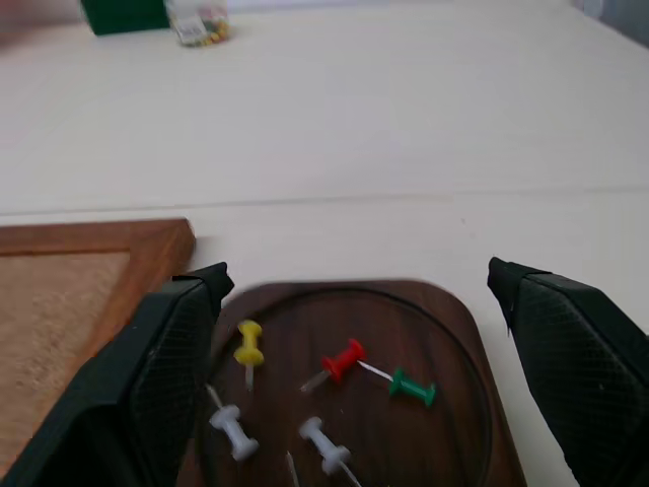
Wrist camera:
[request] Which has the lower depth value, the spot at pixel (634, 332) or the dark brown tray at (472, 340)?
[reply] spot at pixel (634, 332)
[request] Find out if the spot at pixel (380, 437) is farther than 66 millimeters from the camera
(yes/no)
[reply] Yes.
[request] How distant is the yellow pushpin at (249, 344) from the dark brown tray at (472, 340)? Answer in mm.
[reply] 77
[request] Please tell me the depth of the red pushpin at (344, 361) as seen from the camera. Answer in mm.
[reply] 134
[request] Find the distance between the yellow pushpin at (249, 344) and the camera. Answer in mm.
[reply] 138
